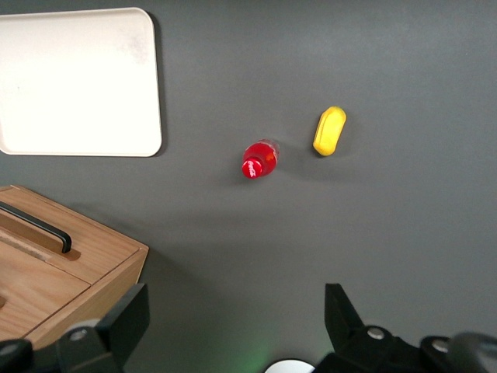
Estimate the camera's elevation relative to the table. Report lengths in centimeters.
The camera is at 56 cm.
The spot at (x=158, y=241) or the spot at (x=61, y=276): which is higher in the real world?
The spot at (x=61, y=276) is higher.
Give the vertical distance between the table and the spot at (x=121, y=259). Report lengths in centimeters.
Its height is 8 cm.
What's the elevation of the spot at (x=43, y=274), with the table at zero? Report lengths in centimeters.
It's 19 cm up.
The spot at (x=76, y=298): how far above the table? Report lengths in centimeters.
Its height is 20 cm.
